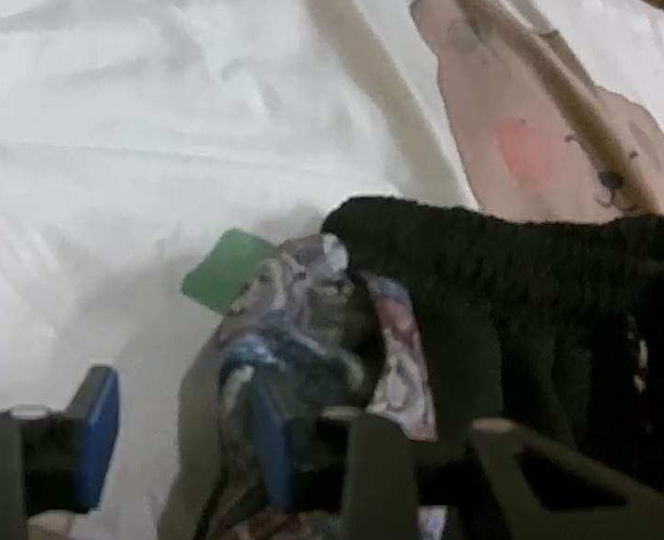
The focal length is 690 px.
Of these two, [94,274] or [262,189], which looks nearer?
[94,274]

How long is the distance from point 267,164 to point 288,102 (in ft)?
0.113

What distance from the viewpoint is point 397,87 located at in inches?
12.45

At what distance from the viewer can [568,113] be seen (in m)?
0.365

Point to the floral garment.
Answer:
[300,308]

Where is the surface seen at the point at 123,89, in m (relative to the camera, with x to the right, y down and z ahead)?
(-0.078, -0.069, 0.250)

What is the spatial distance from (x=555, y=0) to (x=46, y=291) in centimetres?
38.7

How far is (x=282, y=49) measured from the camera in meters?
0.298

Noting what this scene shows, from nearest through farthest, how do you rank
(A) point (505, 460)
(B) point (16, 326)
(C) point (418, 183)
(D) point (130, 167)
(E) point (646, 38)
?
(A) point (505, 460), (B) point (16, 326), (D) point (130, 167), (C) point (418, 183), (E) point (646, 38)

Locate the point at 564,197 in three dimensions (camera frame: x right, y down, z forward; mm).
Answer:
(119, -34, 339)

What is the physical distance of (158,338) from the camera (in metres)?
0.220

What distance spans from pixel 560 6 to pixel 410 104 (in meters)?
0.200

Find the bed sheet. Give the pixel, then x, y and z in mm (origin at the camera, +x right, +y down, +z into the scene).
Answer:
[95, 85], at (-88, -70, 245)

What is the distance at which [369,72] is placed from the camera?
0.314 metres

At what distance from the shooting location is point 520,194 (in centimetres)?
32.4

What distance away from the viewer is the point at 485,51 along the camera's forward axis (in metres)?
0.363

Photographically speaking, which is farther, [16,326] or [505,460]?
[16,326]

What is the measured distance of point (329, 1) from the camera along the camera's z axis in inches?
12.78
